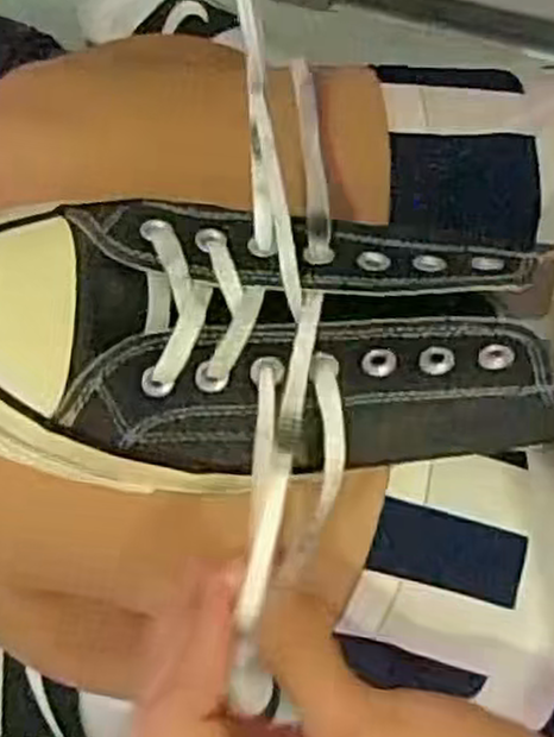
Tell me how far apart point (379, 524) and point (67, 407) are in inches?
5.66

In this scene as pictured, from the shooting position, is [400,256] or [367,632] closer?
[400,256]

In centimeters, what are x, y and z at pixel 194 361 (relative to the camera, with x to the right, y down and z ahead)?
(-2.8, -0.3, 30.5)

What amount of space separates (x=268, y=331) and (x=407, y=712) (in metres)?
0.121

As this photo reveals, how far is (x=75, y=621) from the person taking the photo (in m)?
0.417

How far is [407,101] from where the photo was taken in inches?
15.74

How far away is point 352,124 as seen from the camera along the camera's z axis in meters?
0.387

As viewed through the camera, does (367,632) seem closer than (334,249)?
No

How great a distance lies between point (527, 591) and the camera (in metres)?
0.387

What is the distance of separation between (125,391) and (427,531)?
0.484ft

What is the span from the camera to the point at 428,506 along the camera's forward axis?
0.382 m

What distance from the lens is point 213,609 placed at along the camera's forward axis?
287 millimetres

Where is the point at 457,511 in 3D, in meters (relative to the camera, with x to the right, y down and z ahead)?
(0.073, 0.057, 0.383)

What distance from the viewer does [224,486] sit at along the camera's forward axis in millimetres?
331

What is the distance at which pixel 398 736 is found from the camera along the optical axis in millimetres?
261

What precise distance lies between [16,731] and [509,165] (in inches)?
26.52

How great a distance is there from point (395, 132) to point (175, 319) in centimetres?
15.1

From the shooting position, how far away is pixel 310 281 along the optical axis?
1.008 ft

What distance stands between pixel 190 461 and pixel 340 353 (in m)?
0.065

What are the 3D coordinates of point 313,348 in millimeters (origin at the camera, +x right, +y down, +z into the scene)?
(12, -7, 304)
